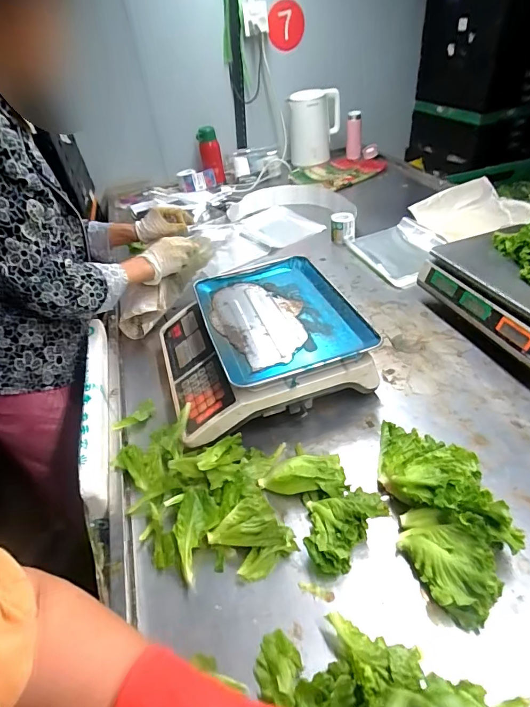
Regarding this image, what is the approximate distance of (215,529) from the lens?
1.630 feet

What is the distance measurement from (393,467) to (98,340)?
563 millimetres

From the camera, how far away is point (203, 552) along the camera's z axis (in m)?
0.512

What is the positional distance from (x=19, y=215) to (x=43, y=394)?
1.119 ft

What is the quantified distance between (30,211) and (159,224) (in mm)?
334

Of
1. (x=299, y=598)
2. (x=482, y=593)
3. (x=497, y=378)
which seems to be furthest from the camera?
(x=497, y=378)

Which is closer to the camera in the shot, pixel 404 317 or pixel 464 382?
pixel 464 382

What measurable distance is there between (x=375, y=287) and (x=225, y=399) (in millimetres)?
507

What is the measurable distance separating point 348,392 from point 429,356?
0.584 feet

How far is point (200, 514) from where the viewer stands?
515 mm

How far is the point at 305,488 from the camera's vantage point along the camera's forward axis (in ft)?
1.761

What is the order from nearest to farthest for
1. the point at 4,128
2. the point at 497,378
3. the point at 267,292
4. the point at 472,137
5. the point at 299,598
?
1. the point at 299,598
2. the point at 4,128
3. the point at 497,378
4. the point at 267,292
5. the point at 472,137

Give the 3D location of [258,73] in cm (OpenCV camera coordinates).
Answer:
(-2.3, -95.2, 139.0)

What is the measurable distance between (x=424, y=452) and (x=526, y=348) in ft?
0.891

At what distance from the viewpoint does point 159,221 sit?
91.2cm

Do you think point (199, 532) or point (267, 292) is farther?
point (267, 292)

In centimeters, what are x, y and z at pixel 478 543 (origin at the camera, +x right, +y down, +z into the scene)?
(22.6, 20.0, 43.2)

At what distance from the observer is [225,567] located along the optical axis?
1.610ft

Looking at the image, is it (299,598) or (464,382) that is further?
(464,382)

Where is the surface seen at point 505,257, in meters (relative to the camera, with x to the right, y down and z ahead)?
(0.447, -0.179, 0.761)

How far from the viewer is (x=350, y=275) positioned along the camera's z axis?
3.260 feet

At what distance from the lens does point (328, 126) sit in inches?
62.86

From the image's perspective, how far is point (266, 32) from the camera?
1.488m
